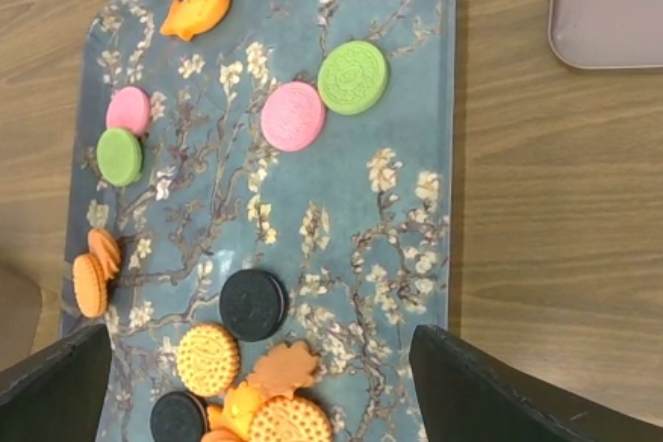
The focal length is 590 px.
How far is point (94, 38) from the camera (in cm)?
48.9
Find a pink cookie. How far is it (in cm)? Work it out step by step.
Pixel: (292, 115)
Edge pixels: (268, 141), (316, 93)
Size in pixels = √((316 − 268)² + (141 − 93)²) = 68 px
Actual size ≈ 4.3 cm
Distance = focal length × actual size / size in pixels = 590 × 4.3 / 68 = 37.3 cm
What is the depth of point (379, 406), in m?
0.336
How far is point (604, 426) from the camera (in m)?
0.079
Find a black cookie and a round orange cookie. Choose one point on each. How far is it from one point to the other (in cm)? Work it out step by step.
Black cookie: at (252, 294), depth ≈ 37.4 cm
Round orange cookie: at (289, 427), depth ≈ 34.2 cm
Offset across the image ≈ 7.8 cm
Depth offset = 37.4 − 34.2 = 3.2 cm
Straight-line distance = √(offset across the image² + depth offset²) = √(7.8² + 3.2²) = 8.4 cm
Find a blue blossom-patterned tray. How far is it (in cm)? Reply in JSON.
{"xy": [342, 218], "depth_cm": 35.8}
